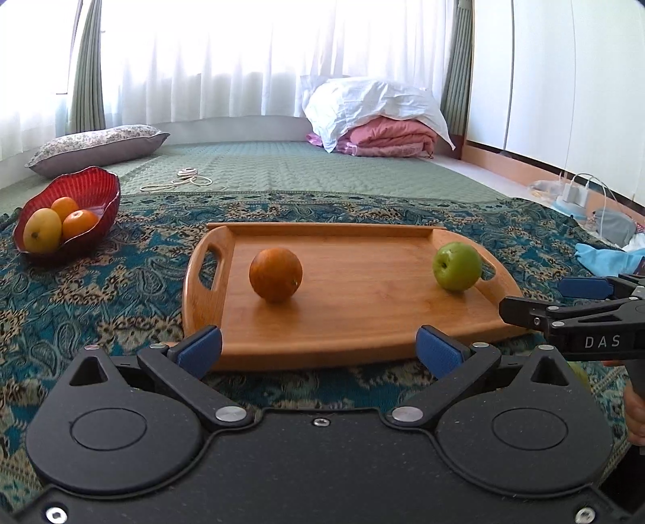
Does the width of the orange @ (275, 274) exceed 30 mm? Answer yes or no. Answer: Yes
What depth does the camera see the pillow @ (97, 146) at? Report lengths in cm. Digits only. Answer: 93.4
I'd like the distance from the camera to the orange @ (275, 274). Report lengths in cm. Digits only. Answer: 26.8
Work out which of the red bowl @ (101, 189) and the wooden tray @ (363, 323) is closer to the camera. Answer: wooden tray
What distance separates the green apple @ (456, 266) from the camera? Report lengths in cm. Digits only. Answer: 30.7
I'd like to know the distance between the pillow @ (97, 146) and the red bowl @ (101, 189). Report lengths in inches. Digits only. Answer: 31.8
